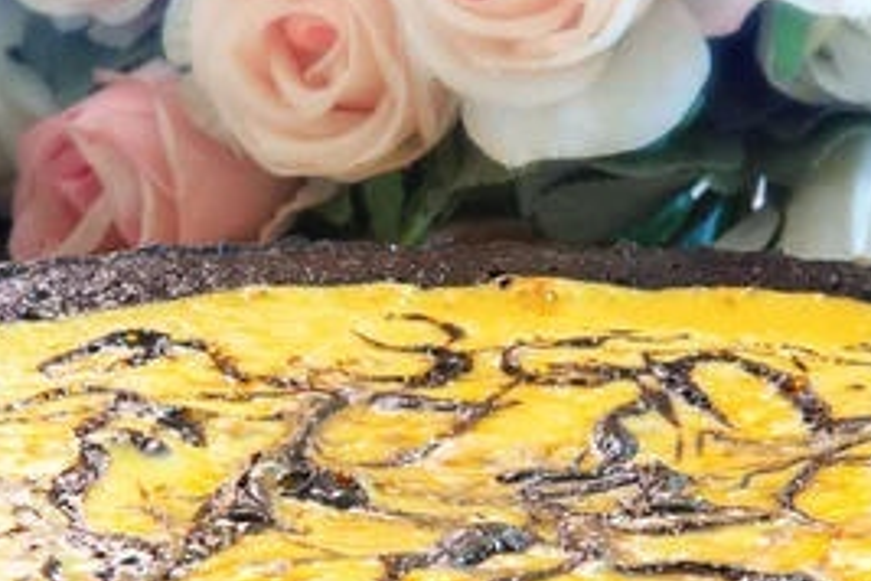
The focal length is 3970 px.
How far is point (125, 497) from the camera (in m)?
0.61
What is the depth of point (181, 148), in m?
0.79
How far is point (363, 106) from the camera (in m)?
0.76
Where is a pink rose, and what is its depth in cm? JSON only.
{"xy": [138, 177], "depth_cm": 80.0}
